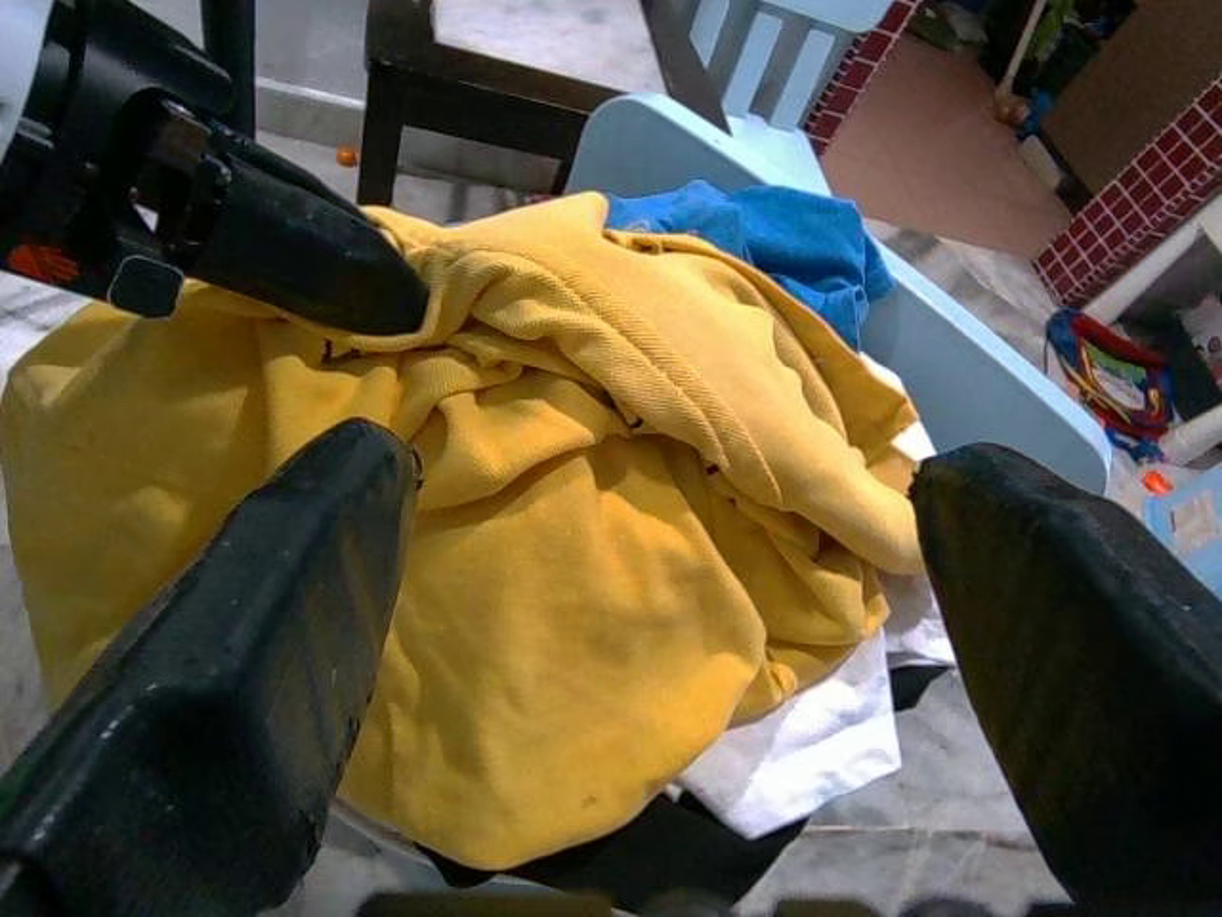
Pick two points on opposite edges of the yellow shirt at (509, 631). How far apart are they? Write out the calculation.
Real span ≈ 14.9 cm
Opposite edges: (404, 334), (584, 842)
Span in pixels = √((584 - 404)² + (842 - 334)²) = 539 px
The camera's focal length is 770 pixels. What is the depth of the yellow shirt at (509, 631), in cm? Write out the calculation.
Depth = focal length × real span / span in pixels = 770 × 14.9 / 539 = 21.3 cm
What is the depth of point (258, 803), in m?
0.063
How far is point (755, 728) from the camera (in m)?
0.264
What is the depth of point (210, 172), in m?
0.166
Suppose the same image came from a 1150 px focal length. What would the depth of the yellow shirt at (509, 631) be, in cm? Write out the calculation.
Depth = focal length × real span / span in pixels = 1150 × 14.9 / 539 = 31.8 cm
